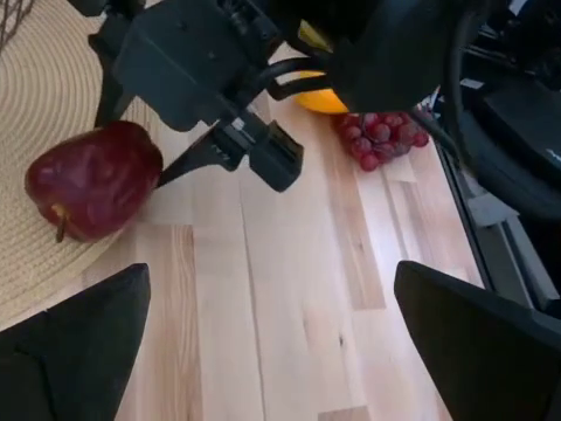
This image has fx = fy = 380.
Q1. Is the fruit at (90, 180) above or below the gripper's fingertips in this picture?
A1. above

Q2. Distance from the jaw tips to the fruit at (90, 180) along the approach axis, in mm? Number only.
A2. 117

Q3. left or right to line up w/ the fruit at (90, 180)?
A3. left

